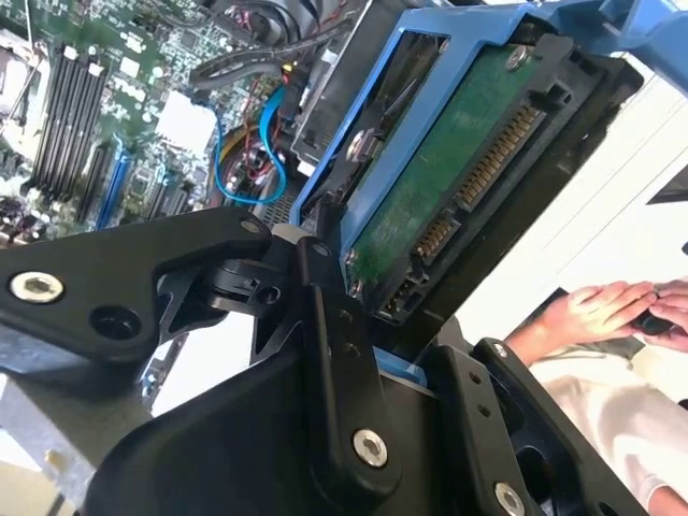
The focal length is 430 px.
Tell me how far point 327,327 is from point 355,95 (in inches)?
7.76

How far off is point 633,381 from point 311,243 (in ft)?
3.124

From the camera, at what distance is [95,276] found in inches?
2.80

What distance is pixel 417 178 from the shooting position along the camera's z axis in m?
0.115

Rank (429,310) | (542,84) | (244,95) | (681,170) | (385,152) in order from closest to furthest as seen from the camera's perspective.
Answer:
(542,84), (429,310), (385,152), (244,95), (681,170)

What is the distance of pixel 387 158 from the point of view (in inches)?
5.27

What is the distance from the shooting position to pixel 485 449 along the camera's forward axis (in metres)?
0.078

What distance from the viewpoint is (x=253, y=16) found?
0.343 meters

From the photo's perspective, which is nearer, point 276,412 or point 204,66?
point 276,412

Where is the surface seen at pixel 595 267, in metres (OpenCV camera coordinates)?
(0.352, 0.015, 0.589)

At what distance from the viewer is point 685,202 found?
52.5 cm

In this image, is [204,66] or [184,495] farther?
[204,66]

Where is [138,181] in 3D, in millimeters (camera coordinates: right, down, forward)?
(-200, -73, 415)

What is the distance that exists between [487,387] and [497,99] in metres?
0.065

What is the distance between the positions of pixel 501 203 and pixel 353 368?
1.90 inches

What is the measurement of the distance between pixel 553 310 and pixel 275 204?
531 mm

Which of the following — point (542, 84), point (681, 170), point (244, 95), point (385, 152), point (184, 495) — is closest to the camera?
point (184, 495)

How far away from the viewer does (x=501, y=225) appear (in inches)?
3.70

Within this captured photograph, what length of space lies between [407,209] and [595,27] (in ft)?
0.185

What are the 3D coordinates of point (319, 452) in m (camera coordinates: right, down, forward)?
(-0.003, 0.030, 0.065)

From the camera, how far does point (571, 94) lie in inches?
3.25

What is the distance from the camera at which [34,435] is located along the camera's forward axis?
0.061 meters

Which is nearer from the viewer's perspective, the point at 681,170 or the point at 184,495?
the point at 184,495
